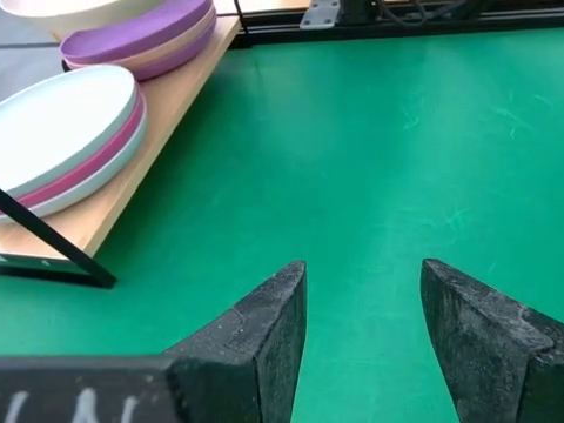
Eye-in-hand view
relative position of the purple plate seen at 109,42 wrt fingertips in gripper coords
left 25.0 cm / up 9.2 cm / forward 34.9 cm
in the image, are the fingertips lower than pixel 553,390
no
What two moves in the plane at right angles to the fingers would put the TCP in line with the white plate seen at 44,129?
left 28.2 cm / up 1.0 cm
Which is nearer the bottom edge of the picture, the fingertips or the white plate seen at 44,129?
the fingertips
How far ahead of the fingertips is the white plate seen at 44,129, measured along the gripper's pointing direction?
26.4 cm
